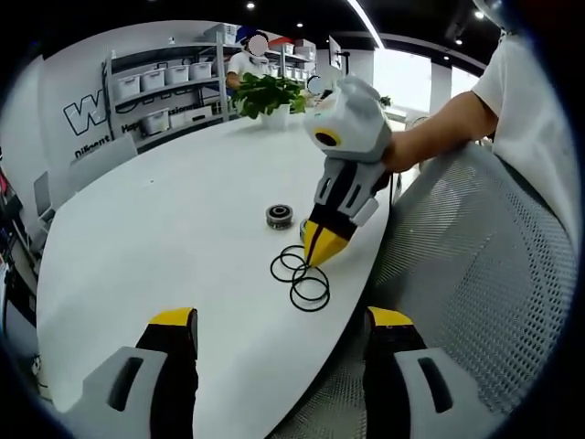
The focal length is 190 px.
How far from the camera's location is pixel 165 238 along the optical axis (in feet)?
0.898

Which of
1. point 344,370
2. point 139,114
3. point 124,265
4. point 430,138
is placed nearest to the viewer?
point 344,370

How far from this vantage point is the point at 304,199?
0.351m

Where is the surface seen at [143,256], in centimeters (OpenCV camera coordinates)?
(-22.9, 5.2, 24.0)

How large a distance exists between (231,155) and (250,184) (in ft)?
0.790

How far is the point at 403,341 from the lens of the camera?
65 mm

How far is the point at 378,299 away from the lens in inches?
8.05

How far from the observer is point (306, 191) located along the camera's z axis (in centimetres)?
37.4

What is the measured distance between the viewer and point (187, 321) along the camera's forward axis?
3.30 inches

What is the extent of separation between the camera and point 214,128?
3.443ft

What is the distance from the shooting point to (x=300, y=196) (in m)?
0.361

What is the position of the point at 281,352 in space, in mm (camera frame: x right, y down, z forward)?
(-7, 121, 152)

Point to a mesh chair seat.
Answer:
[466,265]

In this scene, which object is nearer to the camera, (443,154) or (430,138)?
(430,138)

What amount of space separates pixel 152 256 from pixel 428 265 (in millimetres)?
375

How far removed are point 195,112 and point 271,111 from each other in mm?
1933

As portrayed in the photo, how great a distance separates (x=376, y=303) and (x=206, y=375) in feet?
0.663

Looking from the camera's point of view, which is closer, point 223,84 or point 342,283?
point 342,283
